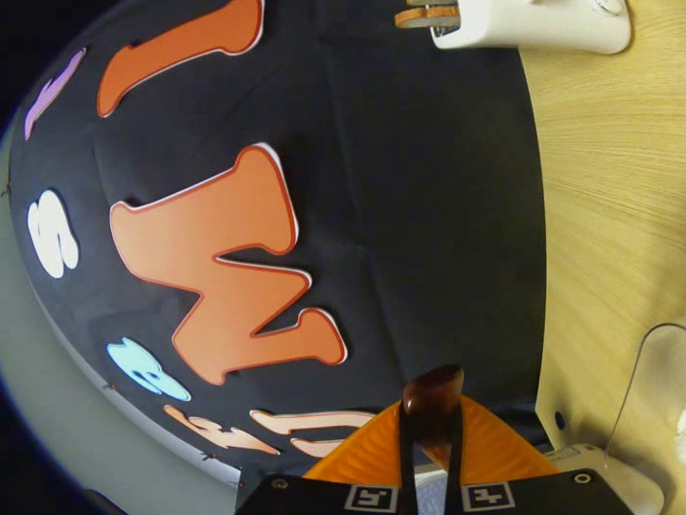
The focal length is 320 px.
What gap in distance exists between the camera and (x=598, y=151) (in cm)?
25.2

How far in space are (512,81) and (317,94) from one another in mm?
286

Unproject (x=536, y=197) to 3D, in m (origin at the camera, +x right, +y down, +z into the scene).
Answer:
(0.299, -0.114, 0.407)

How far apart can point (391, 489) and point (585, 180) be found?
430mm

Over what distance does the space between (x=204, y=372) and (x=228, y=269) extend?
0.936 ft

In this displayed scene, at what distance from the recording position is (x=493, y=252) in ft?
1.406

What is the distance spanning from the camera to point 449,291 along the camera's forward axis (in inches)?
17.34

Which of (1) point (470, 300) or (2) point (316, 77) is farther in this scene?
(1) point (470, 300)

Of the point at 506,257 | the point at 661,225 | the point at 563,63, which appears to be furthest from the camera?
the point at 506,257

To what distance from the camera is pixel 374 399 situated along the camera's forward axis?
52.2 cm

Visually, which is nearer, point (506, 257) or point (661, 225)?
point (661, 225)

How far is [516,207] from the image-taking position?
0.410 m

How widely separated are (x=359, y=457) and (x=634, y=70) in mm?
396

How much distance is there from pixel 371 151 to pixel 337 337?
12.42 inches

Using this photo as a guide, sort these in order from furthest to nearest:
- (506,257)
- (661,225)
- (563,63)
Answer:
1. (506,257)
2. (563,63)
3. (661,225)

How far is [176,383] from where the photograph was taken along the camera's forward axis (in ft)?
1.956

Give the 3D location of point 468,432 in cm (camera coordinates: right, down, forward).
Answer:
(4.3, 7.7, 9.3)

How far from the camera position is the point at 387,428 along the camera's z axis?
0.343ft

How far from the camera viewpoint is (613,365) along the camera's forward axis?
0.281 metres

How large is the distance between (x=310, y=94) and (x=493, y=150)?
272mm

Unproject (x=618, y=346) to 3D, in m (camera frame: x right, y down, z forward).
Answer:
(0.361, 0.140, 0.272)

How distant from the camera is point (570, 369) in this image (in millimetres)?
423
